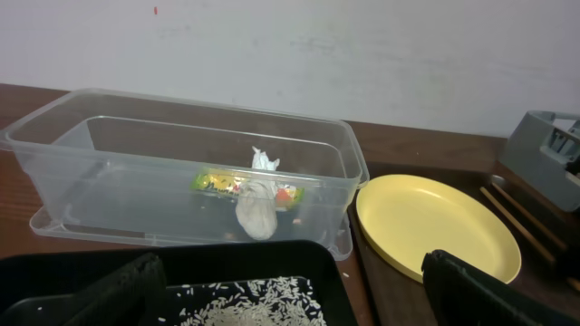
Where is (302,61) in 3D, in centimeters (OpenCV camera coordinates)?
(2.0, -19.6, 56.2)

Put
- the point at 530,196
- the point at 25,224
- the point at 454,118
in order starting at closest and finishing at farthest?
the point at 25,224 < the point at 530,196 < the point at 454,118

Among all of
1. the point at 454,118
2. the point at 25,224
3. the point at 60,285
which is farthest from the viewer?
the point at 454,118

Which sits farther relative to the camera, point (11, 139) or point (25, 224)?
point (25, 224)

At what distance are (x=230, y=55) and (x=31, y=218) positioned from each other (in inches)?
15.58

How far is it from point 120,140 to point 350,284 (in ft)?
1.06

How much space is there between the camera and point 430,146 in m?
0.58

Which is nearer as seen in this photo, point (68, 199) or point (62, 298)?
point (62, 298)

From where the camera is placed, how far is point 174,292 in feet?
0.82

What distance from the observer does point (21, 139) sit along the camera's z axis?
252 mm

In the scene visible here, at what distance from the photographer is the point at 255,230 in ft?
0.94

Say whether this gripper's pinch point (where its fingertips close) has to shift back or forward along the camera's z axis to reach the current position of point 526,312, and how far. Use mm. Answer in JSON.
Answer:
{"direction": "back", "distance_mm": 38}

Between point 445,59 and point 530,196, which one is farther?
point 445,59

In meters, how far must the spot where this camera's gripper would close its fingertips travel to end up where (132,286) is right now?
0.04

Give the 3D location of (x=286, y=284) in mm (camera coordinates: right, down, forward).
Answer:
(-5, 112, 272)

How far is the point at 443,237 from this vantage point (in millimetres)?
350

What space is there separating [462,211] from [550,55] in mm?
437

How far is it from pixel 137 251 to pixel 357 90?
1.615 feet

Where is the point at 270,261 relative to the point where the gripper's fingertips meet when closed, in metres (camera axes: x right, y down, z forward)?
(-0.019, 0.055, 0.173)

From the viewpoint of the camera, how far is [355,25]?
0.53 metres

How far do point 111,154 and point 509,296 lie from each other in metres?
0.27

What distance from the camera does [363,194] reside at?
0.38 m

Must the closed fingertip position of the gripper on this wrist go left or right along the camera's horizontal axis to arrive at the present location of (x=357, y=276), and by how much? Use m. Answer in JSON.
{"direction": "right", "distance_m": 0.066}

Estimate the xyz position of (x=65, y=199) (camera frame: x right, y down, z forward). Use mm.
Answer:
(-213, 34, 274)

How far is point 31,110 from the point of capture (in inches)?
19.29

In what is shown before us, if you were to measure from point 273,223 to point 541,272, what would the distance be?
30.8 cm

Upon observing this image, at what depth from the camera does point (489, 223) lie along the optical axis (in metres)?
0.36
